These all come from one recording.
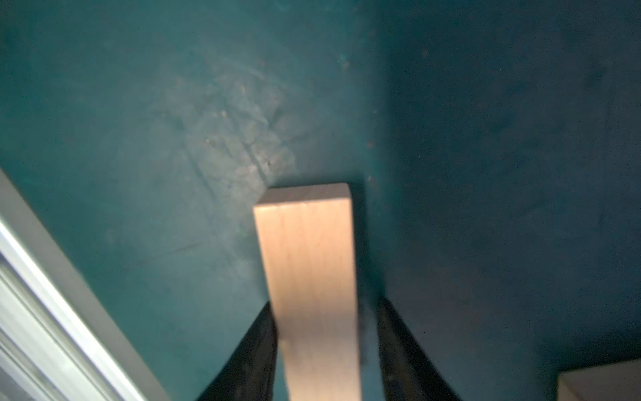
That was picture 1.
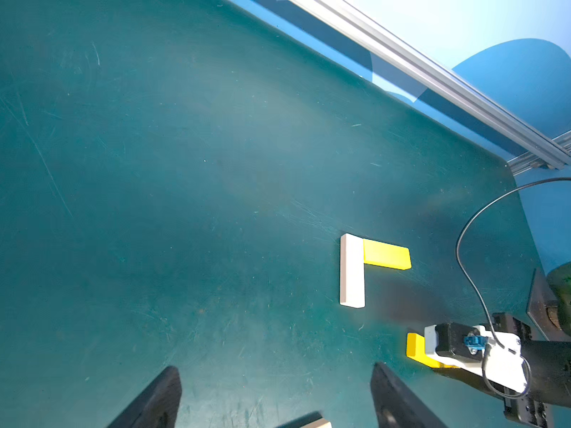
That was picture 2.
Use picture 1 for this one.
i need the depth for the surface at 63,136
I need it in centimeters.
7.6 centimeters
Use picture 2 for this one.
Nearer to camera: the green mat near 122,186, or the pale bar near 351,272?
the green mat
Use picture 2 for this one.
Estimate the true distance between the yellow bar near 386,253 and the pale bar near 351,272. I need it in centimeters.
7.2 centimeters
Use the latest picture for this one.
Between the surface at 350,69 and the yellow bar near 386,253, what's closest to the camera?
the yellow bar near 386,253
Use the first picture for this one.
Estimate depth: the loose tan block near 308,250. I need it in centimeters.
6.7 centimeters
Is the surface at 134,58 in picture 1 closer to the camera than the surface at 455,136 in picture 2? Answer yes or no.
yes
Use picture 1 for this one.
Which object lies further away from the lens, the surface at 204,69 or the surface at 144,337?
the surface at 144,337
